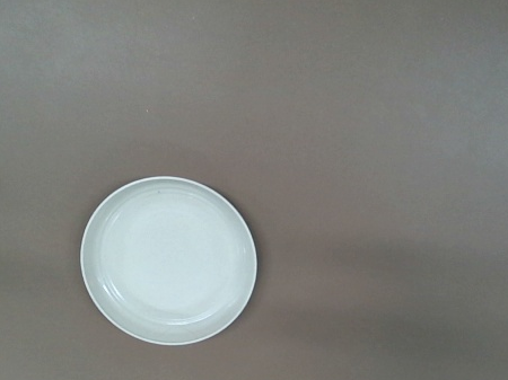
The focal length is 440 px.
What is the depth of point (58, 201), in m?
0.500
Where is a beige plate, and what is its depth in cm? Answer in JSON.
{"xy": [169, 259], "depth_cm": 51.3}
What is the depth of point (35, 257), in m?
0.519
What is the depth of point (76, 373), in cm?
56.2
